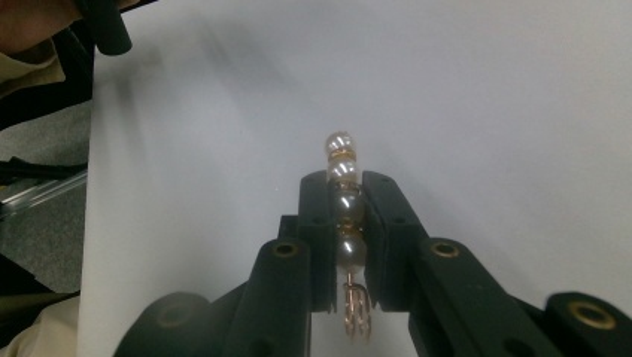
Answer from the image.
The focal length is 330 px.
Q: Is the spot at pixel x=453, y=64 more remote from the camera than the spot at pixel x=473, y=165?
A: yep
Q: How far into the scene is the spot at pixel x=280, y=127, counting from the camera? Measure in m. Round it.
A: 0.20 metres
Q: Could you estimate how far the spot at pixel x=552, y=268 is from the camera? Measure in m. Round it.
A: 0.13 metres
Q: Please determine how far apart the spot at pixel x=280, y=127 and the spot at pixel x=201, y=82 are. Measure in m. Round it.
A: 0.09 metres
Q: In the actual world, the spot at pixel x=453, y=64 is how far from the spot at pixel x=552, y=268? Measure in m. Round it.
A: 0.14 metres
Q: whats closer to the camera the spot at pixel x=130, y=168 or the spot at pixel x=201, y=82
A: the spot at pixel x=130, y=168
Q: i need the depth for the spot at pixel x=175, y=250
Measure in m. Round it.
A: 0.17 metres
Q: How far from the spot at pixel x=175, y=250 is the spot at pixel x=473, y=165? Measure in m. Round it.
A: 0.16 metres
